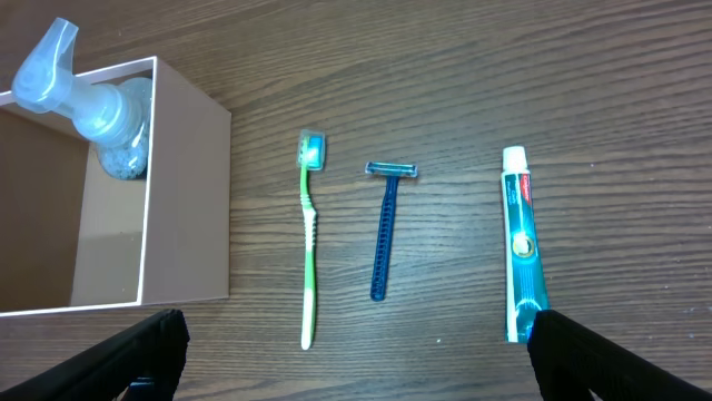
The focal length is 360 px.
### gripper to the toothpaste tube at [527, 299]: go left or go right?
I'm going with right.

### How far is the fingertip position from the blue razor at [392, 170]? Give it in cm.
I'd put it at 21.8 cm.

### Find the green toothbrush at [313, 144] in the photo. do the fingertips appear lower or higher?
The fingertips are lower in the photo.

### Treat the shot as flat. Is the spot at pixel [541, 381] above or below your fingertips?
The spot at pixel [541, 381] appears below the fingertips in the shot.

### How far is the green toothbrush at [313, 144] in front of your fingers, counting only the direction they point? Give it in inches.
Looks like 9.8 in.

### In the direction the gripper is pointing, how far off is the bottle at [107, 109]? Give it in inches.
Approx. 6.8 in.

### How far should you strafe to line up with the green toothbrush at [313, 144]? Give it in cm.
It's 3.8 cm left.

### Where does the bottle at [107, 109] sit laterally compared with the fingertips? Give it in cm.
About 16.7 cm left.

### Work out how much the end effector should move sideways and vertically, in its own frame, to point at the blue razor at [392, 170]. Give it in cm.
In the tool frame, pointing the fingers straight at the blue razor at [392, 170] calls for a shift of 3.1 cm right and 3.3 cm down.

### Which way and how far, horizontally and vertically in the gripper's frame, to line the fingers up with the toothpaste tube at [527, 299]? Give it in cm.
The gripper should go 12.5 cm right and 10.2 cm down.

